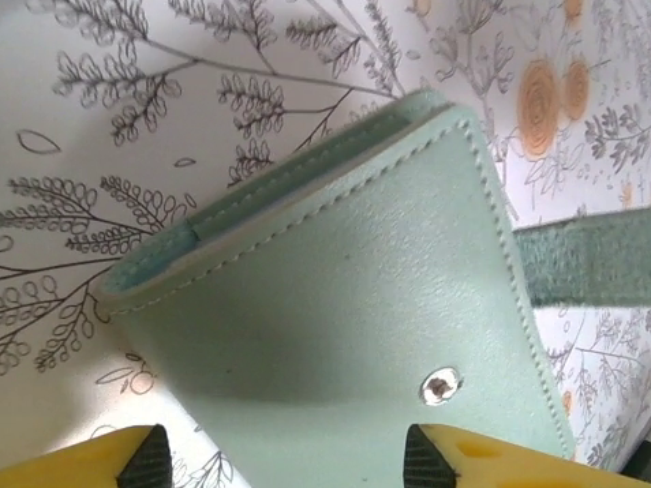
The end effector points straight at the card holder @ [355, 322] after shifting 1.3 centimetres to the right and 1.7 centimetres up.
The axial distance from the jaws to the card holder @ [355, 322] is 1.4 centimetres.
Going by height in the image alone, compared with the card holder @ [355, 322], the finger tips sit lower.
